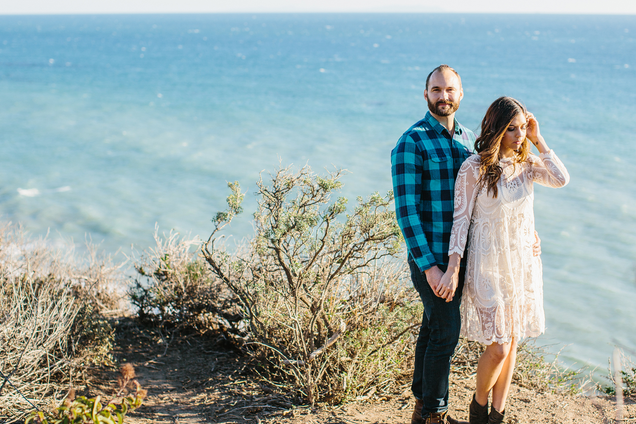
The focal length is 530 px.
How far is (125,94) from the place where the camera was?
105 feet

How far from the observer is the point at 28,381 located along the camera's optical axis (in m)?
3.44

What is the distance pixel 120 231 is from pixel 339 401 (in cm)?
1085

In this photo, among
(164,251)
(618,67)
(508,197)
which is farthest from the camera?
(618,67)

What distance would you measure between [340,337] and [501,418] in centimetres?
110

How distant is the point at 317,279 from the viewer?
3712 mm

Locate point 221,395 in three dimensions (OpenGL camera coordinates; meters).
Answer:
(-0.70, -1.32, -3.81)

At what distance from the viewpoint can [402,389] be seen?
3.72 m

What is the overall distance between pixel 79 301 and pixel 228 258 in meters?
1.25

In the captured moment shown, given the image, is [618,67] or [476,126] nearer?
[476,126]

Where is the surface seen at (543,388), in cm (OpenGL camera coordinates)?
(171, -134, -398)

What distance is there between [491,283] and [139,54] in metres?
63.4

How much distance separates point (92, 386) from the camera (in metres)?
3.82

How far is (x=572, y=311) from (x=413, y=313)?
7.03 metres

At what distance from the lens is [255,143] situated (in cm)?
2111

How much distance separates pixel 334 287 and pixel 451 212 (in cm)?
119

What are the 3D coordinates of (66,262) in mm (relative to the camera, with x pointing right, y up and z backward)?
(-2502, -501, -5287)

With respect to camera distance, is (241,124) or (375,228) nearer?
(375,228)

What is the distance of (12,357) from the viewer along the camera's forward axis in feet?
11.1

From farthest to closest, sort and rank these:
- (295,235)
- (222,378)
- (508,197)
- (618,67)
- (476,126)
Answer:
(618,67)
(476,126)
(222,378)
(295,235)
(508,197)

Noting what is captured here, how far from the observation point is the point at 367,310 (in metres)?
3.84

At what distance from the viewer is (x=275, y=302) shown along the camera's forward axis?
3820 mm

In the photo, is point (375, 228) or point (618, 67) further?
point (618, 67)
